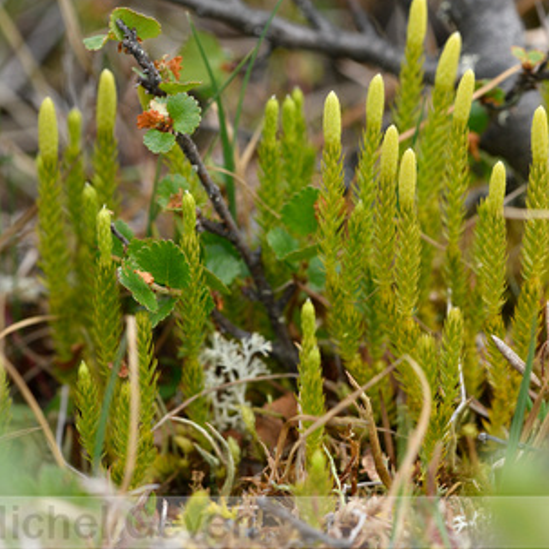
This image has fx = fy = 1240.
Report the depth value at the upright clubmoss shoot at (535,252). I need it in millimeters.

Around 308 mm

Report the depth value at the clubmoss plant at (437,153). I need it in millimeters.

Around 328 mm

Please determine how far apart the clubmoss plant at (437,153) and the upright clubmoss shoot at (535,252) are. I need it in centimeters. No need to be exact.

Around 4 cm

